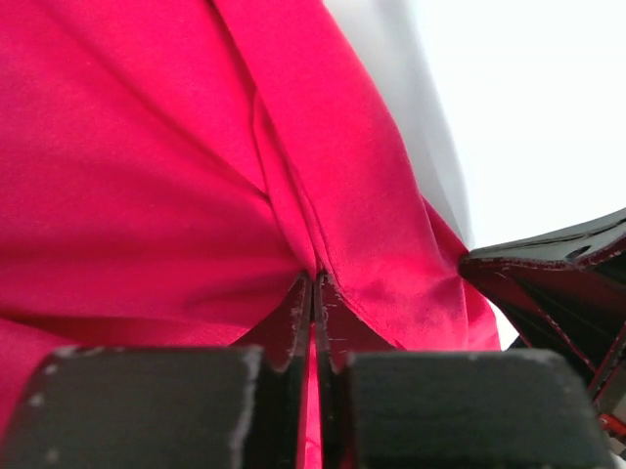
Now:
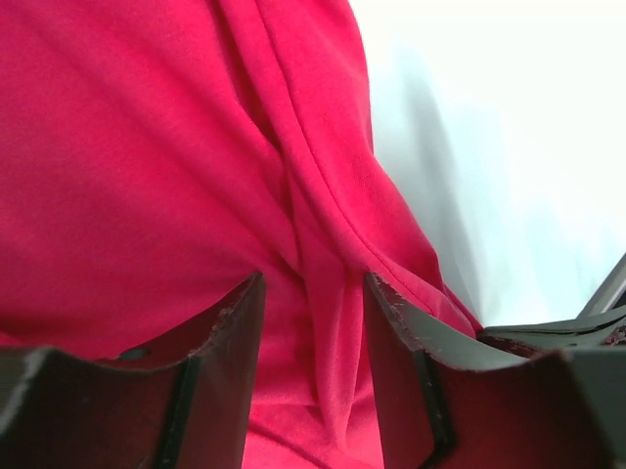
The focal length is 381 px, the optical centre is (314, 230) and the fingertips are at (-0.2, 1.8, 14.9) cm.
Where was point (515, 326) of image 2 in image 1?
[508, 243]
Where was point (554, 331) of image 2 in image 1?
[558, 239]
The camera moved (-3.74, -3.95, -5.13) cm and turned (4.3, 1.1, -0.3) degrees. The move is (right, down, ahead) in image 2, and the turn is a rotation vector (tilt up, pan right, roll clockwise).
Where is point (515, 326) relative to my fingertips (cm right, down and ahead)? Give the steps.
Same point in image 1: (508, 243)
Lens distortion: small
Without the rotation = (508, 243) rotated by (-4.3, -1.1, 0.3) degrees = (500, 272)
Parallax in y = 272 − 326 = -54 px
Pixels from centre = 272 − 230 = 42 px
Depth = (focal length × move down − pixels from centre × move ahead) / parallax = (381 × (-3.95) − 42 × (-5.13)) / (-54) = (-1504.95 − (-215.46)) / (-54) = -1289.49 / (-54) = 23.9 cm
Right of the camera ≈ 12.8 cm
Down from the camera ≈ 6.2 cm
Offset = (right, down, depth) − fingertips = (12.8, 6.2, 23.9) − (-0.2, 1.8, 14.9) = (13.0, 4.4, 9.0) cm
Between the fingers? no
